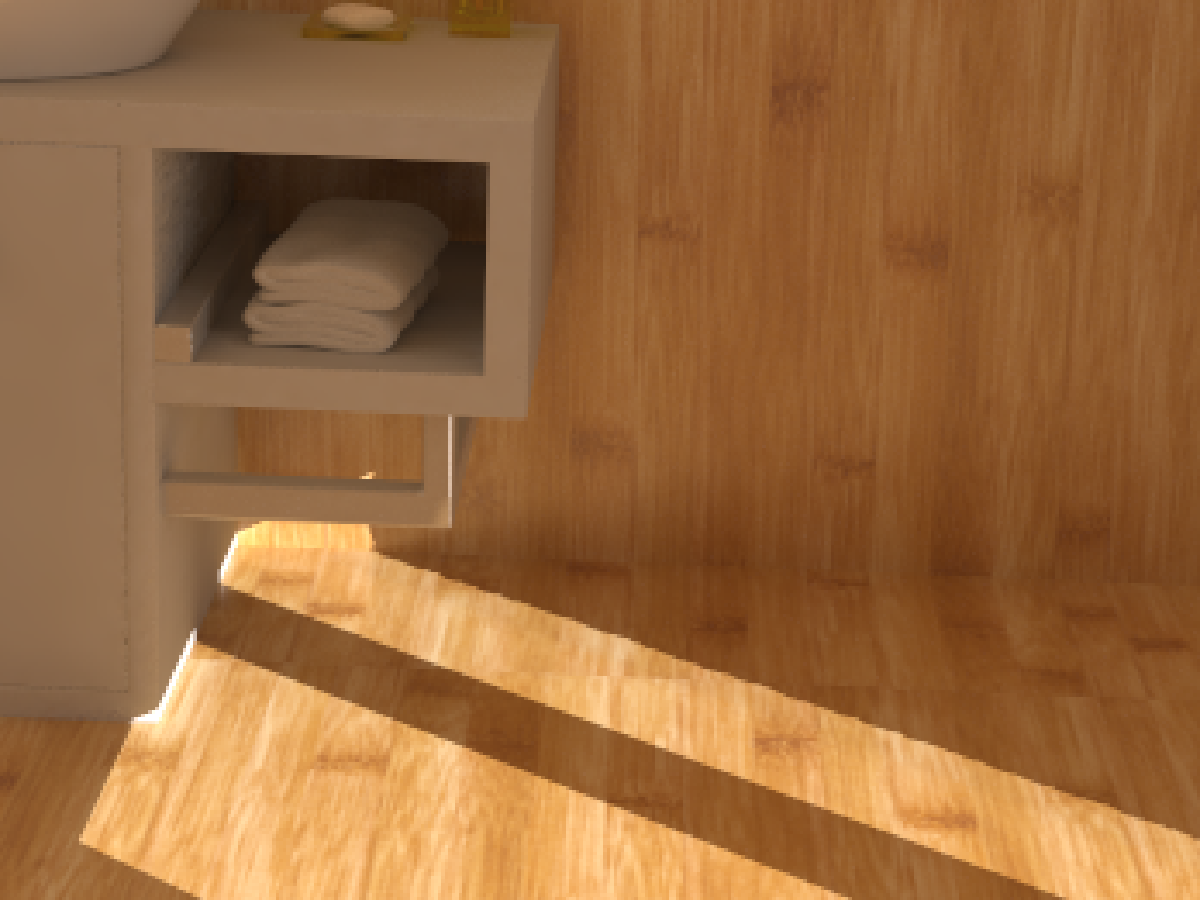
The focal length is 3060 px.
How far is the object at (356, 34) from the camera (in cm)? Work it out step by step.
Edges: (300, 27), (413, 29)
True size ≈ 11.0 cm
Apparent size = √((413 − 300)² + (29 − 27)²) = 113 px
Depth = focal length × true size / apparent size = 3060 × 11.0 / 113 = 297.9 cm
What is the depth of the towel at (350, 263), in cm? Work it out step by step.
Edges: (272, 243), (434, 263)
True size ≈ 15.1 cm
Apparent size = √((434 − 272)² + (263 − 243)²) = 163 px
Depth = focal length × true size / apparent size = 3060 × 15.1 / 163 = 283.5 cm
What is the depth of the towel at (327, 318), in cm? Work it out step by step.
Edges: (241, 318), (435, 290)
True size ≈ 18.2 cm
Apparent size = √((435 − 241)² + (318 − 290)²) = 196 px
Depth = focal length × true size / apparent size = 3060 × 18.2 / 196 = 284.1 cm
